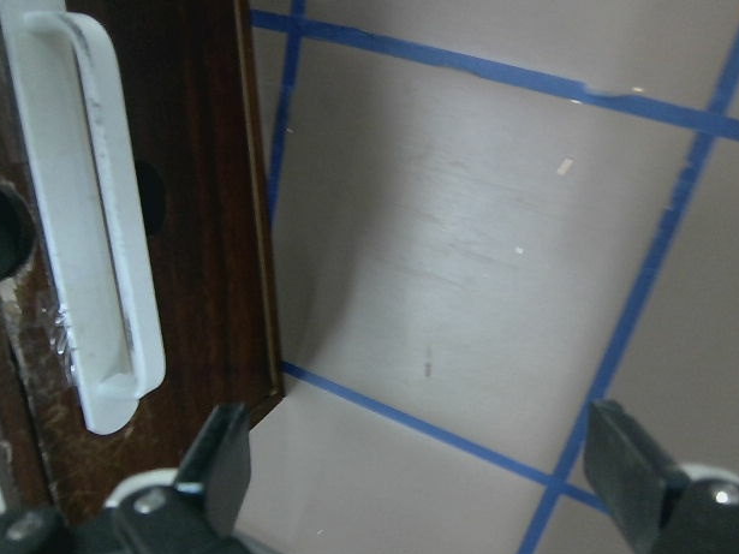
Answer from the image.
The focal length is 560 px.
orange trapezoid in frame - No
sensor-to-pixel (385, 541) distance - 441 mm
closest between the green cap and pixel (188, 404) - No green cap in this image
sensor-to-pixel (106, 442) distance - 270 mm
